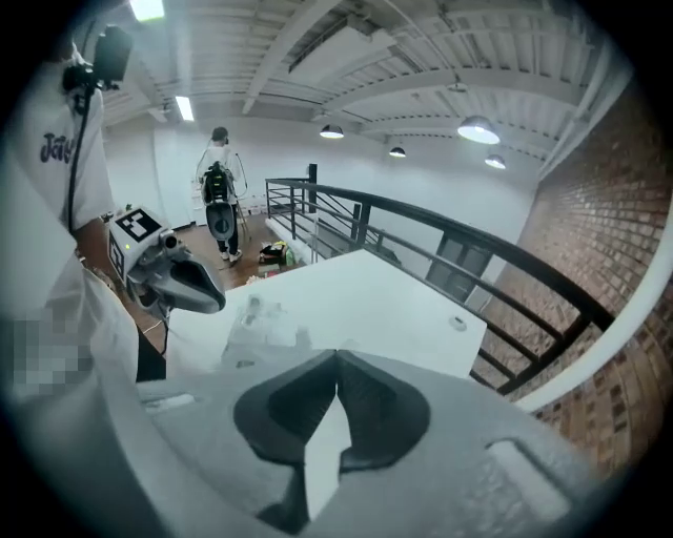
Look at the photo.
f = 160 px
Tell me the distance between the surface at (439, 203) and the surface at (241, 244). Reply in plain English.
Approximately 6.03 m.
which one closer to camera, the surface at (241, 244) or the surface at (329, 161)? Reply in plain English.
It's the surface at (241, 244).
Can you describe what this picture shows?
A fisheye view over a gripper's dark jaws shows a white table beside a black railing, a person close by on the left, another standing further back, and a brick wall on the right.
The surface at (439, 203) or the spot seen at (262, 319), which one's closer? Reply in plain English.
The spot seen at (262, 319) sits closer.
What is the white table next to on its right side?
The white table is next to a black metal railing.
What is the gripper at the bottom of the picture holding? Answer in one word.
Nothing
